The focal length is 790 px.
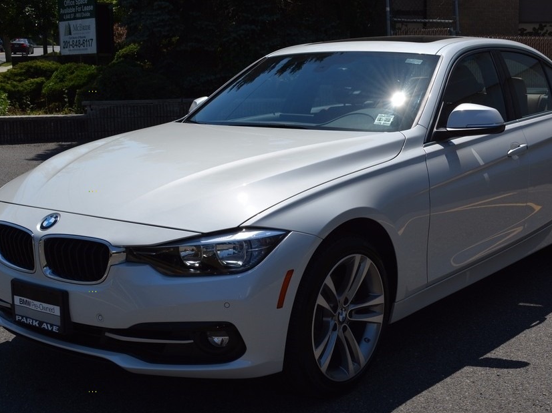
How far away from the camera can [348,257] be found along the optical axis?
3.69m

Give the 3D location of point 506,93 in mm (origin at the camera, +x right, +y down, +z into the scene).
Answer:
(1524, -748, 5229)

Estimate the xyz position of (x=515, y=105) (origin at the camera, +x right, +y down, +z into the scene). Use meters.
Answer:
(1.61, -0.68, 5.30)

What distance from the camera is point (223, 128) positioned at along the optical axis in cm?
487

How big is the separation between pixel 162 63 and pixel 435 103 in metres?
11.5

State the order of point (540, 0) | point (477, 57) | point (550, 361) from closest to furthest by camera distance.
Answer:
1. point (550, 361)
2. point (477, 57)
3. point (540, 0)

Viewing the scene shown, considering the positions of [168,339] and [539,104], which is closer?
[168,339]

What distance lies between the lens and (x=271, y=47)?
48.3 feet

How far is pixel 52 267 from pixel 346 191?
1.37 metres

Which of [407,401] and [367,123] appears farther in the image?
[367,123]

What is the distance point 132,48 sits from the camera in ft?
53.9

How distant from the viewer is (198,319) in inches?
128

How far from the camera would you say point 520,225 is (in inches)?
200

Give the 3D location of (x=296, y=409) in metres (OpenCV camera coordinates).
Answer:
(0.09, 0.95, 3.69)

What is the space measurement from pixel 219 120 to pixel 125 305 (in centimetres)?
211

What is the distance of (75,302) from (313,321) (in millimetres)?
1033

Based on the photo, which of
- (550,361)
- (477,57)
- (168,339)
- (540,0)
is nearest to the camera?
(168,339)

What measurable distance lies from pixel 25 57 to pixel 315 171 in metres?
23.5

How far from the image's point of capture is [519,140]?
16.6 ft

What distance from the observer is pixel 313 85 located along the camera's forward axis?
4.96 m

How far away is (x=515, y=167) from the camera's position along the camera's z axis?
494 cm

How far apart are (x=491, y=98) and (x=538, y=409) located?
2.17 meters
